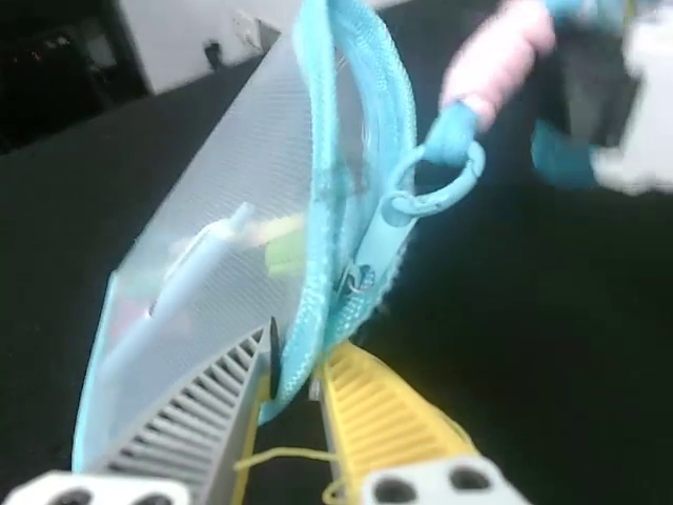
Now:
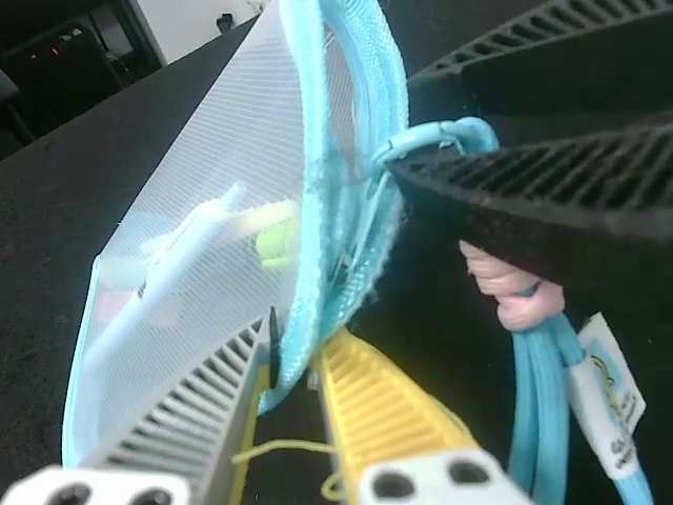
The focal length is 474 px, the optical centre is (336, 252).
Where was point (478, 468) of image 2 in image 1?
on the gripper
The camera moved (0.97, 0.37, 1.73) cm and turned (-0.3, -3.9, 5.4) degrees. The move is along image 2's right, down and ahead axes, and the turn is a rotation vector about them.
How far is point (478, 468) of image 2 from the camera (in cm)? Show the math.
Match in image 1: it moves with the camera, so can't triangulate
Estimated depth: about 6.8 cm
